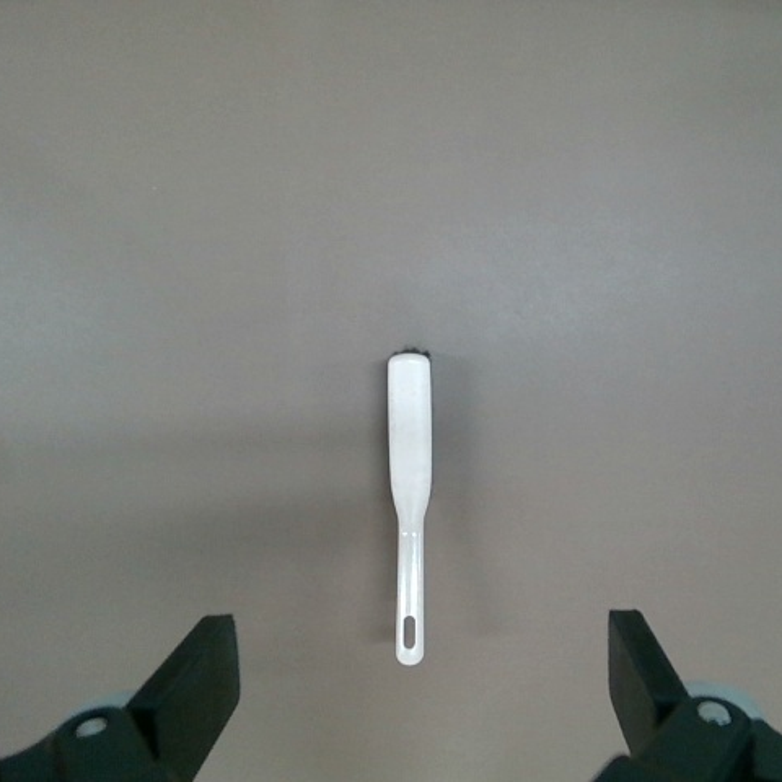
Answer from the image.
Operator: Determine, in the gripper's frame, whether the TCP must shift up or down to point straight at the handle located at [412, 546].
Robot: Move down.
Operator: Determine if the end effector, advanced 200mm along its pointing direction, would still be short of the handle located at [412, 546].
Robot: yes
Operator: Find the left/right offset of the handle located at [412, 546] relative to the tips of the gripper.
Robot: 33mm left, approximately.
